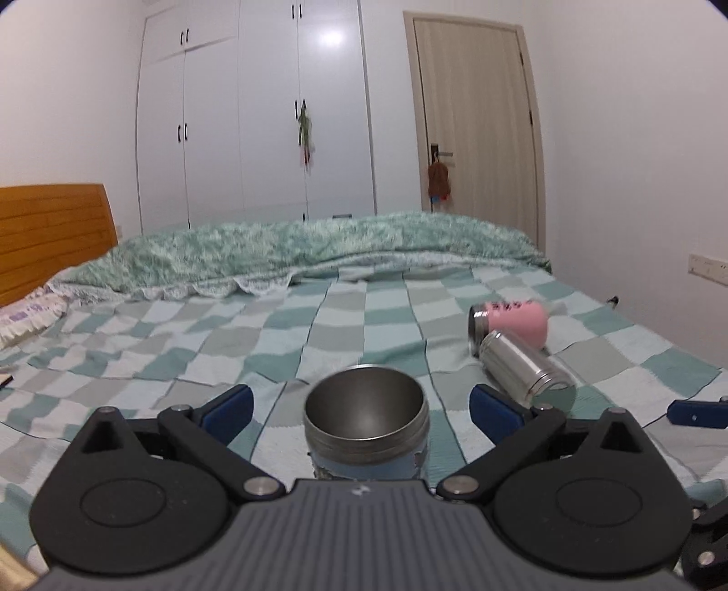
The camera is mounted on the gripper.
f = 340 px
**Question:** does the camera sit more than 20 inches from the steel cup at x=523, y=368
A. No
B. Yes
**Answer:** A

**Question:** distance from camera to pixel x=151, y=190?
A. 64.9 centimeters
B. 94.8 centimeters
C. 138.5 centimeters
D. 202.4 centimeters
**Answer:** D

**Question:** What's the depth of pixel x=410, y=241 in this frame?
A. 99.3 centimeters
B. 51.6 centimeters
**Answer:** A

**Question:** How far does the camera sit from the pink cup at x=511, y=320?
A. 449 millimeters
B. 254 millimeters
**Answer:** A

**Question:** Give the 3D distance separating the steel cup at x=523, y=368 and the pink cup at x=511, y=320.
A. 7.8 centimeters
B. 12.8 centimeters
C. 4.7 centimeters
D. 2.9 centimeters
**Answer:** B

